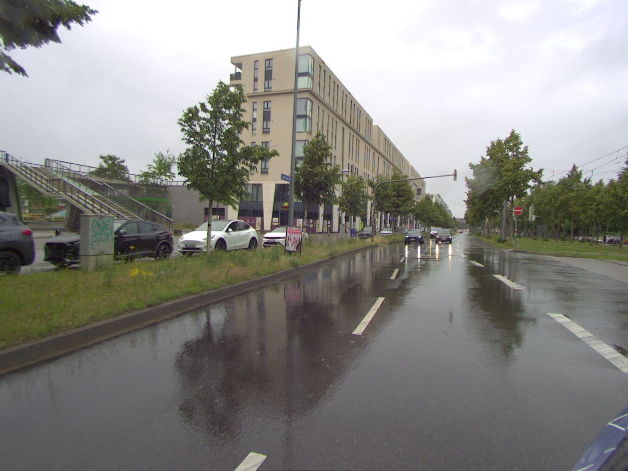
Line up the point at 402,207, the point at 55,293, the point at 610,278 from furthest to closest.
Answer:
the point at 402,207, the point at 610,278, the point at 55,293

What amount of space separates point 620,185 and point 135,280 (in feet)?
155

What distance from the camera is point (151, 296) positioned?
6293 mm

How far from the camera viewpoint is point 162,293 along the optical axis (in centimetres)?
656

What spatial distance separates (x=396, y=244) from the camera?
41746 mm

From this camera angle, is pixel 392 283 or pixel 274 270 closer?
pixel 392 283

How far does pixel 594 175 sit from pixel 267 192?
47080mm

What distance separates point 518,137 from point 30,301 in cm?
3743

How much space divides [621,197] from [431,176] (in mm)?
20947

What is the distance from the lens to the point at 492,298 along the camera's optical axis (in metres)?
8.14

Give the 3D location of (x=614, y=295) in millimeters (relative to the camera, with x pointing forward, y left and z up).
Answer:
(8935, -6787, -1304)

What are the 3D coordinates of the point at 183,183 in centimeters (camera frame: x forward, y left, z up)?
(1262, 426, 163)

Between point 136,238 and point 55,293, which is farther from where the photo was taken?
point 136,238

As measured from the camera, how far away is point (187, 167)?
43.3ft

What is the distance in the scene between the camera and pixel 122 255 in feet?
32.7

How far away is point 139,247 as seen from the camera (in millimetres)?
11475

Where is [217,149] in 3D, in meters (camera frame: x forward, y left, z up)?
(13.50, 3.37, 2.89)

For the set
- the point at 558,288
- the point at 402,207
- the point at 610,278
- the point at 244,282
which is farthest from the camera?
the point at 402,207

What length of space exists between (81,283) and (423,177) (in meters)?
30.1

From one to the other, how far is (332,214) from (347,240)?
38.3 metres

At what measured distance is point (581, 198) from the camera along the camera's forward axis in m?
50.5

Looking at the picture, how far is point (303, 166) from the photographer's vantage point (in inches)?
788

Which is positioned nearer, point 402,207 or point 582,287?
point 582,287
